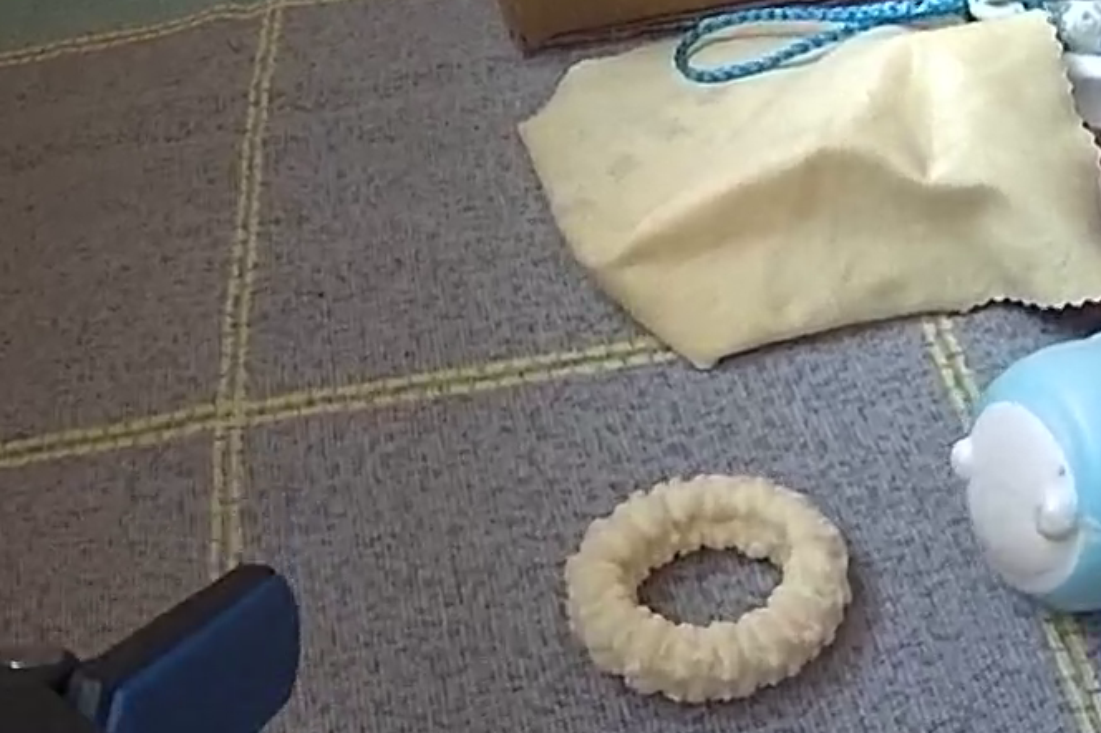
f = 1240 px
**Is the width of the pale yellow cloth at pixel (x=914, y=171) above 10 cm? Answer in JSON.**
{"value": false}

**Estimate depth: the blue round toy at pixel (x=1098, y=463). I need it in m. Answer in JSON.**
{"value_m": 0.177}

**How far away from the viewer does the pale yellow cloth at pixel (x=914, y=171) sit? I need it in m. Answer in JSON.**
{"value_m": 0.238}

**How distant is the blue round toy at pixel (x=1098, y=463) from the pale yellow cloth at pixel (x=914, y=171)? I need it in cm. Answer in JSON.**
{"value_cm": 8.0}

